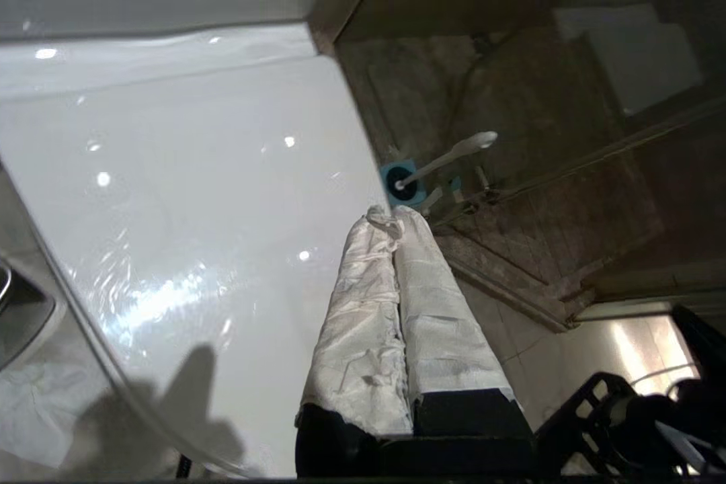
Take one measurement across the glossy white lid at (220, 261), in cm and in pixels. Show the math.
Physical span ≈ 35.0 cm
Edges: (86, 313), (384, 200)
Span in pixels = √((384 − 86)² + (313 − 200)²) = 319 px
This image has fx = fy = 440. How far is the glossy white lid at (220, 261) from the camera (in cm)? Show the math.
Distance = focal length × physical span / span in pixels = 440 × 35.0 / 319 = 48.3 cm
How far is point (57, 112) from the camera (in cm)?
43.0
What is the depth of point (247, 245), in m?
0.479
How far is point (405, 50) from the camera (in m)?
1.161
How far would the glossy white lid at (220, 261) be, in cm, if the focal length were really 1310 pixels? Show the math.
Distance = focal length × physical span / span in pixels = 1310 × 35.0 / 319 = 143.7 cm
